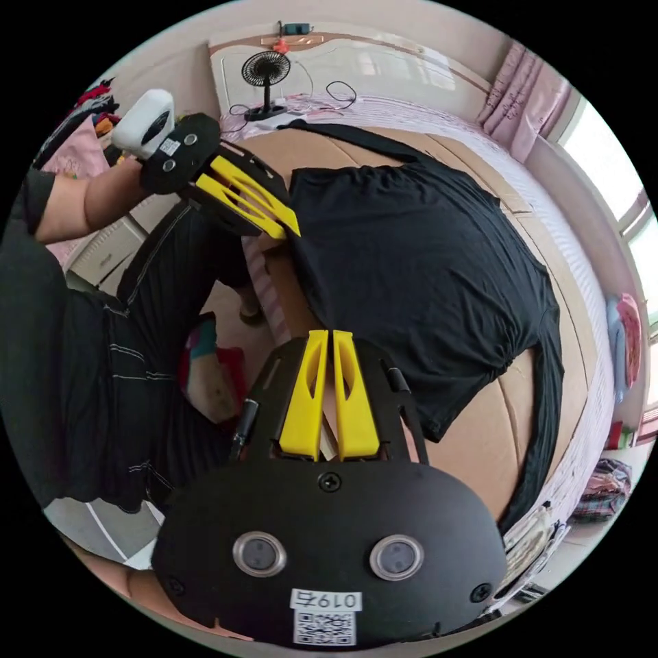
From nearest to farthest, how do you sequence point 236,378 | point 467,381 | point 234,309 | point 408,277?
1. point 467,381
2. point 408,277
3. point 236,378
4. point 234,309

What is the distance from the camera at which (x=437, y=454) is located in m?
0.30

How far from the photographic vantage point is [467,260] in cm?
41.5

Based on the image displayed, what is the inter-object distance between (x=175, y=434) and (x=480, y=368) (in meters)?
0.74

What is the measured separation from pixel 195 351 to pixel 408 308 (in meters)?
0.72

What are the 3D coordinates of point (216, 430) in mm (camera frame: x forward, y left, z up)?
(452, 309, -269)

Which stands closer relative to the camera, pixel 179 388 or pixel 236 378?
pixel 179 388

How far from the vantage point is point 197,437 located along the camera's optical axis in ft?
1.28

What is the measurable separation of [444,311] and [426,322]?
2.22 inches

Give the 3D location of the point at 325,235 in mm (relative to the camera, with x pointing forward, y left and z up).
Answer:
(405, 5, 223)

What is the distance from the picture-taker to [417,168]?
498mm

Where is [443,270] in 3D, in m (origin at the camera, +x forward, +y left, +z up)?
(0.400, -0.275, 0.152)

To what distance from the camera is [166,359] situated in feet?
1.55

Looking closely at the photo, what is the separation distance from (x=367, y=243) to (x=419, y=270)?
13.2 cm

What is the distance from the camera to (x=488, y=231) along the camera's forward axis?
1.525ft

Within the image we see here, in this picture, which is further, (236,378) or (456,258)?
(236,378)

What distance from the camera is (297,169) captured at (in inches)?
17.64

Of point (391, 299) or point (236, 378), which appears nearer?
point (391, 299)

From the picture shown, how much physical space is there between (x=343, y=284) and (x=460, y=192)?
64.4 centimetres

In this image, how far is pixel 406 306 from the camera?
37.3 cm

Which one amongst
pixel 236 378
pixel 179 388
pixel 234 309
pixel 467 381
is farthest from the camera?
pixel 234 309

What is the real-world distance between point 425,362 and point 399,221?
13.82 inches

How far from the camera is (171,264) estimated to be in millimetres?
437
